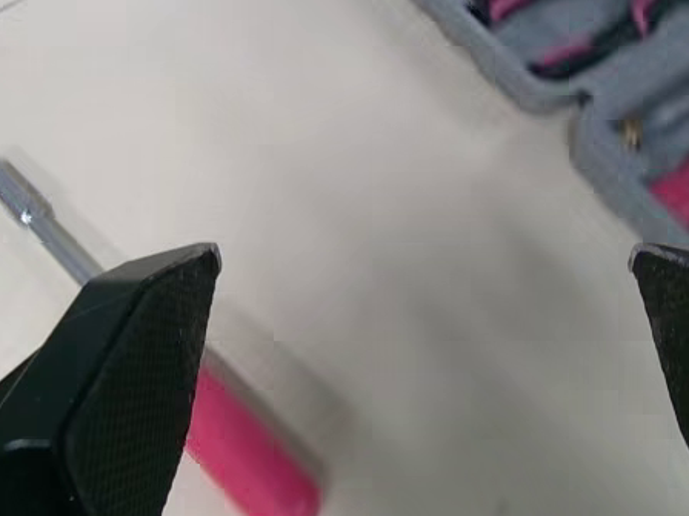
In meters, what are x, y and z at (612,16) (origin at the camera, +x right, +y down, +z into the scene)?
(0.120, -0.108, 0.256)

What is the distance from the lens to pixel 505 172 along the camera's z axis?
0.237 m

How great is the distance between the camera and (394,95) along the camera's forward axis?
0.823 ft

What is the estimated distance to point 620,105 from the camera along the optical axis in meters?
0.233

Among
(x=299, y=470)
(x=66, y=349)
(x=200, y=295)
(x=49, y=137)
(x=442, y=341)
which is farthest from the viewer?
(x=49, y=137)

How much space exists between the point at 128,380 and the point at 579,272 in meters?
0.189

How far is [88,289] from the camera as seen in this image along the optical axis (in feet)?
0.252

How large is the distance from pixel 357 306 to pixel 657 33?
0.175 metres

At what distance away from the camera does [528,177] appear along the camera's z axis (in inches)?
9.31

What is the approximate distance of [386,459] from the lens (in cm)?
19.7

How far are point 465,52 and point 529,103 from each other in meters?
0.039

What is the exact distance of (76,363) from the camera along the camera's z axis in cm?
6.5

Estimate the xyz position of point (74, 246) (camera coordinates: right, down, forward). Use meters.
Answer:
(-0.097, -0.004, 0.222)

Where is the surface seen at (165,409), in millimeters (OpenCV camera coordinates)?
(-23, 19, 80)

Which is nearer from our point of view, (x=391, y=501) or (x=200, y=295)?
(x=200, y=295)

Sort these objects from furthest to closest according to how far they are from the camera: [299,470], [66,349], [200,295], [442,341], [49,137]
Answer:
[49,137] > [442,341] > [299,470] > [200,295] > [66,349]

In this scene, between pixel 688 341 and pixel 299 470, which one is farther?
pixel 299 470

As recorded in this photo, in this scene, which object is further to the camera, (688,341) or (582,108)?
(582,108)

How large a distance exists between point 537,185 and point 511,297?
49 millimetres

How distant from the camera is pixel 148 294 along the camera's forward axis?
2.96 inches

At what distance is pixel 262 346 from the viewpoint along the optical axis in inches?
8.31

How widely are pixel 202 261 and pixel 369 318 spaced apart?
4.91 inches

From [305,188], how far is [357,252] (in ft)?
0.110
